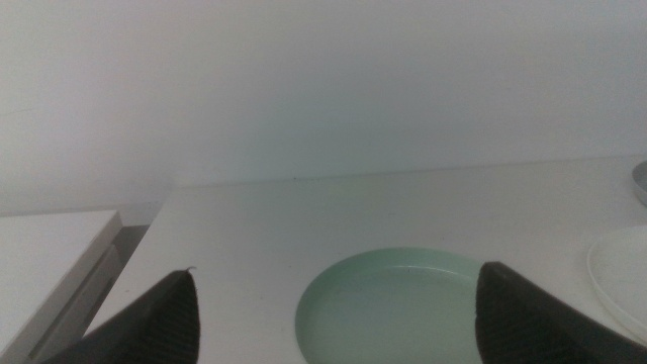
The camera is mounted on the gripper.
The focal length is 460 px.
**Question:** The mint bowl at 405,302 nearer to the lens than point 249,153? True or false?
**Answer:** true

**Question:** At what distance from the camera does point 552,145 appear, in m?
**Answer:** I'd say 0.655 m.

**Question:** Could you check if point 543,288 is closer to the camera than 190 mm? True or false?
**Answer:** false

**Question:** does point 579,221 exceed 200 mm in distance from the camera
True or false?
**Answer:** true

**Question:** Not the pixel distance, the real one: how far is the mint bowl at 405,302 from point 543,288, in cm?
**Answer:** About 12.3 cm.

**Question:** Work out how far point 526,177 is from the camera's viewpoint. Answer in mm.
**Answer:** The depth is 620 mm.

